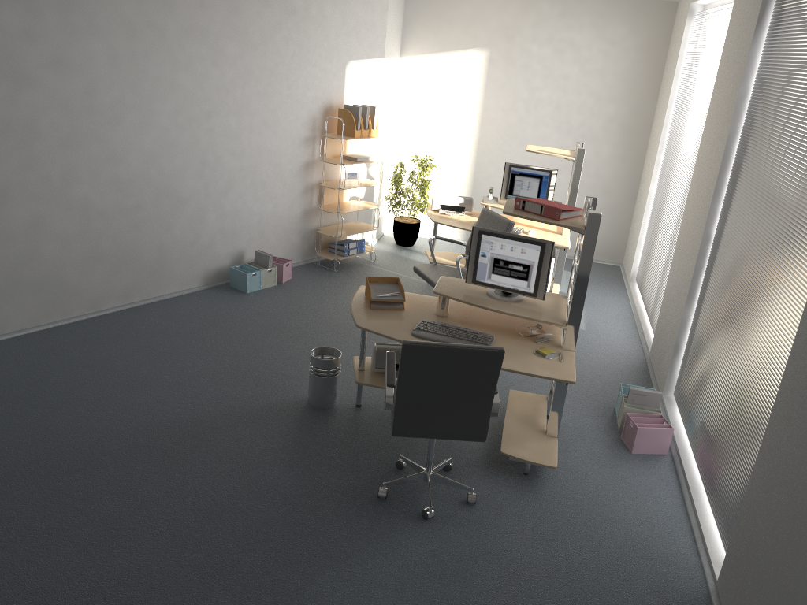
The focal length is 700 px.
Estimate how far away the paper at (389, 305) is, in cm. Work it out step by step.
Edges: (369, 304), (404, 305)
Physical span: about 23.1 cm
Apparent span = sqrt((404 - 369)^2 + (305 - 304)^2) = 35 px
Distance from the camera = focal length * physical span / apparent span = 700 * 23.1 / 35 = 462.0 cm
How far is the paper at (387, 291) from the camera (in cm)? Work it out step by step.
Edges: (370, 292), (402, 293)
Physical span: about 21.0 cm
Apparent span = sqrt((402 - 370)^2 + (293 - 292)^2) = 32 px
Distance from the camera = focal length * physical span / apparent span = 700 * 21.0 / 32 = 459.4 cm
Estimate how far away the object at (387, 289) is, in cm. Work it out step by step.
Edges: (365, 291), (404, 293)
Physical span: about 25.8 cm
Apparent span = sqrt((404 - 365)^2 + (293 - 291)^2) = 39 px
Distance from the camera = focal length * physical span / apparent span = 700 * 25.8 / 39 = 463.1 cm
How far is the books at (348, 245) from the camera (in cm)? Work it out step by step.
Edges: (328, 247), (365, 242)
Physical span: about 40.4 cm
Apparent span = sqrt((365 - 328)^2 + (247 - 242)^2) = 37 px
Distance from the camera = focal length * physical span / apparent span = 700 * 40.4 / 37 = 764.3 cm
